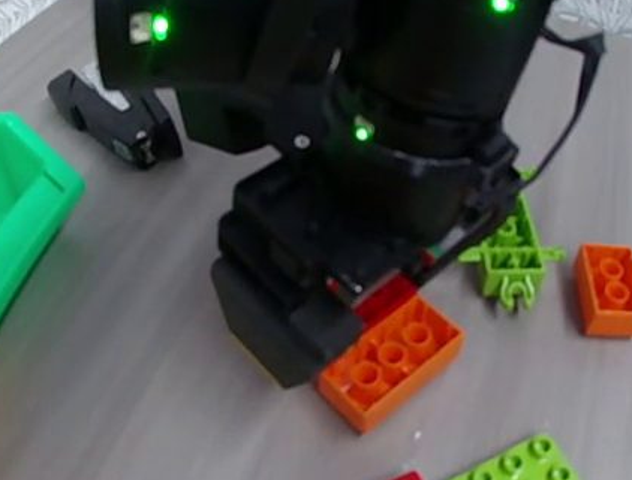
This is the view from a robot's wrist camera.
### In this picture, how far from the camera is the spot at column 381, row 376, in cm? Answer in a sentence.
The spot at column 381, row 376 lies at roughly 27.3 cm from the camera.

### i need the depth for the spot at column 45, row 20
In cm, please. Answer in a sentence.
The estimated depth of the spot at column 45, row 20 from the camera is 62.0 cm.

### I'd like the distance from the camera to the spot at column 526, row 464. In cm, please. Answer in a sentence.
From the lens, the spot at column 526, row 464 is about 24.9 cm away.

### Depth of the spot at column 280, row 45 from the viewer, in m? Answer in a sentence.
The spot at column 280, row 45 is at a depth of 0.140 m.

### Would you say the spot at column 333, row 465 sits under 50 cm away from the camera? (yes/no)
Yes

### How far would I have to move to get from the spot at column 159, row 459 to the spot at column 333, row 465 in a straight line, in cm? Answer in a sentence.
As the crow flies, the spot at column 159, row 459 to the spot at column 333, row 465 is 8.0 cm.

